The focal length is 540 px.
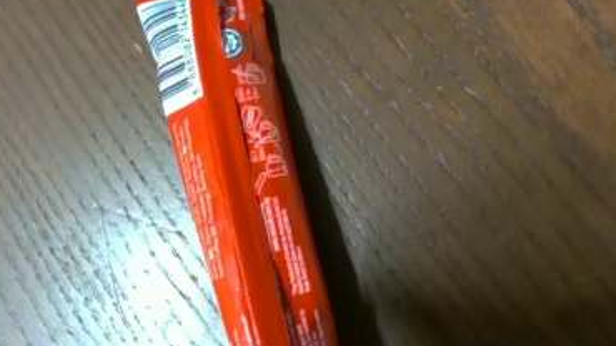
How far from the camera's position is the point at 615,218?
0.12 metres

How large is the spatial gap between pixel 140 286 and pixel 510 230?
9.7 centimetres

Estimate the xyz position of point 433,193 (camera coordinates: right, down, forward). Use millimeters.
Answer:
(30, 5, 129)

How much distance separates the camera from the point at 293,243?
12.0 centimetres

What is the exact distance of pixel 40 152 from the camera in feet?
0.51

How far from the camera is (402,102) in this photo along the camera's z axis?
0.13 metres

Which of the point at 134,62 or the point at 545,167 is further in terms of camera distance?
the point at 134,62

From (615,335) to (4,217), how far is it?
0.16 metres

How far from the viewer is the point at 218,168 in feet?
0.39

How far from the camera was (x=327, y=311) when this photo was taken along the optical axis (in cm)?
12.1

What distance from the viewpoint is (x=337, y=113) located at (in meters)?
0.14

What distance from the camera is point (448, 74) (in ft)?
0.42

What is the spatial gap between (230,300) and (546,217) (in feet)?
0.24

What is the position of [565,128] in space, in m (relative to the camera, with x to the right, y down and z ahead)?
(0.059, -0.010, 0.122)

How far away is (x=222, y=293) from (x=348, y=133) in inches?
1.93

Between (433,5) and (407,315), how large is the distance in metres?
0.07

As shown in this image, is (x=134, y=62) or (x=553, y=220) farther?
(x=134, y=62)

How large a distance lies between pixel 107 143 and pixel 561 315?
0.406ft

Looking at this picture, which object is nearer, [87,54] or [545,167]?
[545,167]

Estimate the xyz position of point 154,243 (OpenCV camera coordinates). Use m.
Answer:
(-0.041, 0.019, 0.146)

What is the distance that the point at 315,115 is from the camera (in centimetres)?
13.6
